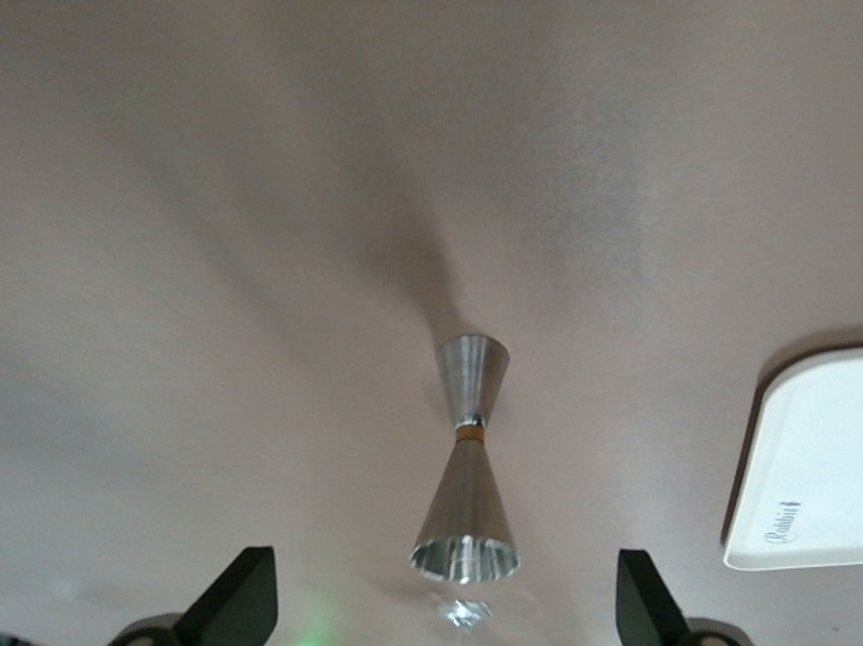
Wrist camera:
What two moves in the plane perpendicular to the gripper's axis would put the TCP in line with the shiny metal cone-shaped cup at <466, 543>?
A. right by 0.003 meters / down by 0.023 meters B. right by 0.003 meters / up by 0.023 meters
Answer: A
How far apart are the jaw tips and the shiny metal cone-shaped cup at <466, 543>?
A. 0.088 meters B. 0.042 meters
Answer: A
